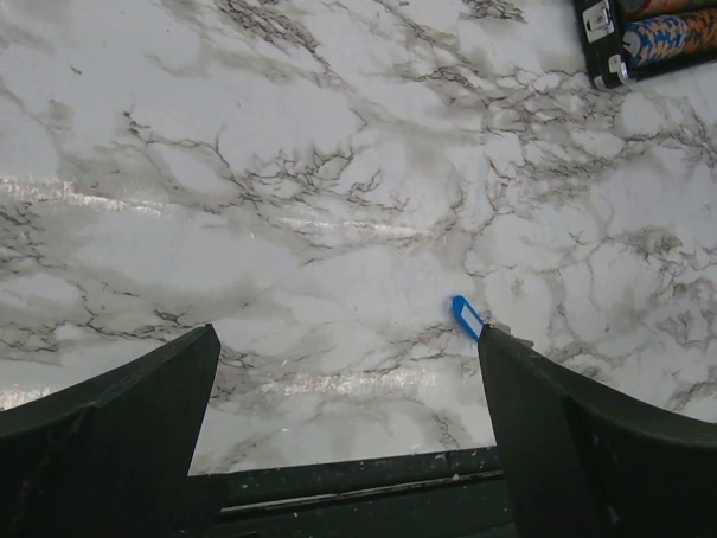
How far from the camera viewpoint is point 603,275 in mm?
457

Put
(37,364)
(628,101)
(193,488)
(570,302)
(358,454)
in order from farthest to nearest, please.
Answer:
1. (628,101)
2. (570,302)
3. (358,454)
4. (193,488)
5. (37,364)

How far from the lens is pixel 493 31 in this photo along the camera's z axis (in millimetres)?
395

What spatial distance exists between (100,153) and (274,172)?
10.3 cm

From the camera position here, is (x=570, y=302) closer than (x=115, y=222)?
No

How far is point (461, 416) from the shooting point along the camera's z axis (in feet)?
1.259

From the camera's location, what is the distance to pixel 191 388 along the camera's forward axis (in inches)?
5.08

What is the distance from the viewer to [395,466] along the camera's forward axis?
0.359 meters

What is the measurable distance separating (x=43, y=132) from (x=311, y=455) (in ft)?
0.857

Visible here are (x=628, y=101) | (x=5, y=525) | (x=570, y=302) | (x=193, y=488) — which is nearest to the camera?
(x=5, y=525)

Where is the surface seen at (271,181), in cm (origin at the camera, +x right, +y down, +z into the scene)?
(-5.8, -5.8, 31.5)

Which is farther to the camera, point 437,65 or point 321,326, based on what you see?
point 437,65

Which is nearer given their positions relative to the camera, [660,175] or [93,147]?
[93,147]

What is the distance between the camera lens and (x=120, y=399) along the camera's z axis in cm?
9.2

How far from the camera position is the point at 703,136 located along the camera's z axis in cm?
52.9

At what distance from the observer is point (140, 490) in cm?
10.1

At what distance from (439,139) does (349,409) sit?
0.221 metres

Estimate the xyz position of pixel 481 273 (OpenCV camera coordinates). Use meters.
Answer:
(0.104, 0.004, 0.391)

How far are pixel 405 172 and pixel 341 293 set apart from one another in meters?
0.106

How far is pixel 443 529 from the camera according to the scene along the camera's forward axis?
0.378 m

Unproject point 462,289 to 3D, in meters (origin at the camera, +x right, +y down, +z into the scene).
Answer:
(0.086, 0.017, 0.383)

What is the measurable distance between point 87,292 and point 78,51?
137 millimetres

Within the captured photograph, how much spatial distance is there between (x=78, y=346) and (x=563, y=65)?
0.454m
